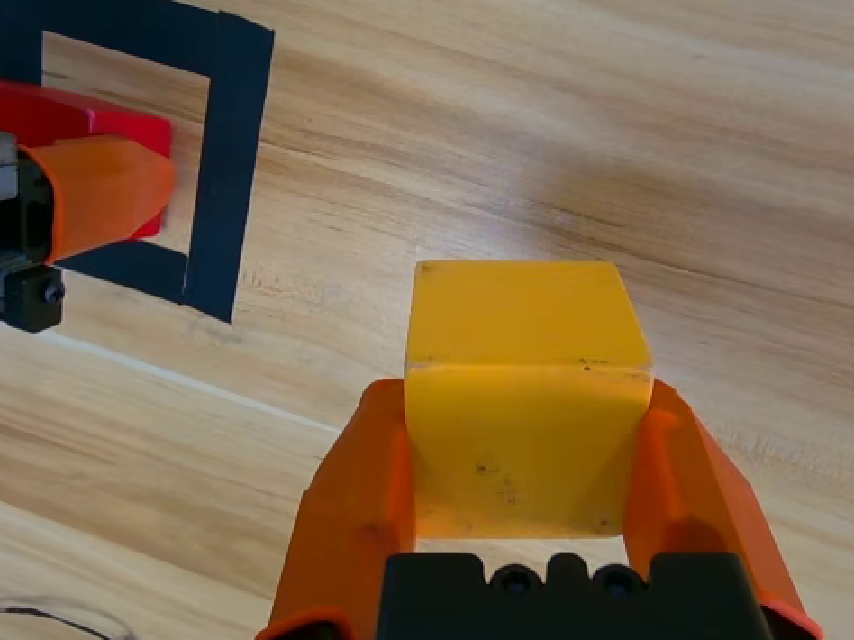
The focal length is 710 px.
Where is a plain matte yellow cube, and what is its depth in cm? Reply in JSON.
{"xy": [528, 356], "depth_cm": 11.8}
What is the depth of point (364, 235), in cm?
24.0
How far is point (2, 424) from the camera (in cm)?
29.7
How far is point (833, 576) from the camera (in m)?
0.251
